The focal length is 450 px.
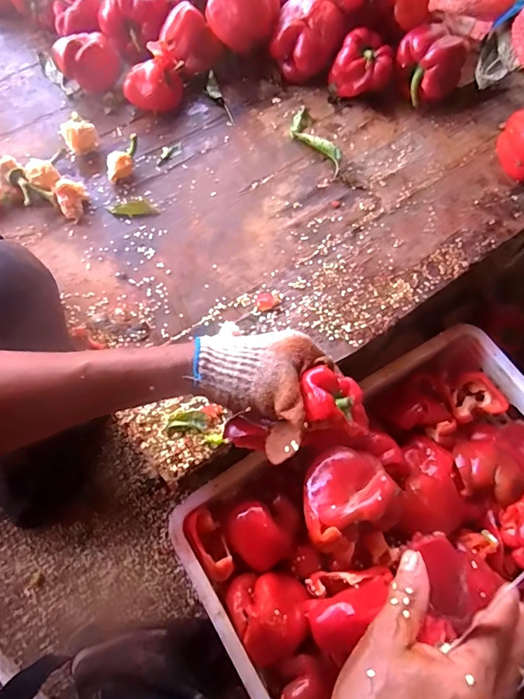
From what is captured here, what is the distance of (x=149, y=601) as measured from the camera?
758 millimetres

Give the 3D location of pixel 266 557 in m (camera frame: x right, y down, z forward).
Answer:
(0.005, 0.246, 0.538)

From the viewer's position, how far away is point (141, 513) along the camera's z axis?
0.81 metres

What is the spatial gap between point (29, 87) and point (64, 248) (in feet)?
1.08

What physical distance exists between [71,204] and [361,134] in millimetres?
450

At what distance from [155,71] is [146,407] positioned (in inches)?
18.95

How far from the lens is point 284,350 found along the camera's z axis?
1.170 ft

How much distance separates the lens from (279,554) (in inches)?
21.07

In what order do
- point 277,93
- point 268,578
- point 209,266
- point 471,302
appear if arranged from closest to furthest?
point 268,578 < point 209,266 < point 277,93 < point 471,302

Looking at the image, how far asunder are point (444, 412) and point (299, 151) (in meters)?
0.44

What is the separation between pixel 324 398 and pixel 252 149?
19.04 inches

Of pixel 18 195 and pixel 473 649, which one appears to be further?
pixel 18 195

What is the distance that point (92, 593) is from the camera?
762 mm

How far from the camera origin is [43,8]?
2.420ft

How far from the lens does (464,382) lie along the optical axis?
2.231ft

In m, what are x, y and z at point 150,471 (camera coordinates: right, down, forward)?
(-0.204, 0.223, 0.829)

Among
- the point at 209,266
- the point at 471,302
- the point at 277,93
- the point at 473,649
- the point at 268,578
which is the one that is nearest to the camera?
the point at 473,649

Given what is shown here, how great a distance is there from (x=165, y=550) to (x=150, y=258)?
1.658 feet

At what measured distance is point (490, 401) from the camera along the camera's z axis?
2.191ft

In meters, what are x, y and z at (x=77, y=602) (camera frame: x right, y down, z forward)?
(-0.310, 0.424, 0.756)

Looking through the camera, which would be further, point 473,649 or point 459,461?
point 459,461

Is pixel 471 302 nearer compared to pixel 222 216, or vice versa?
pixel 222 216

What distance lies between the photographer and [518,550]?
0.59 m
